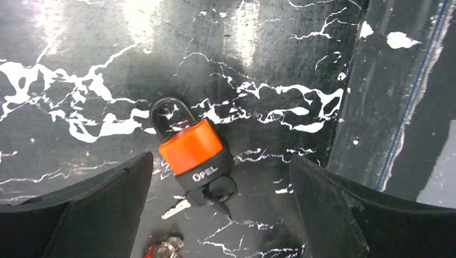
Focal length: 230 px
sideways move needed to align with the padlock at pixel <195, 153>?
Maybe 0.7in left.
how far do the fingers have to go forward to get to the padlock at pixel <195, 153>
I'd say 0.6in.
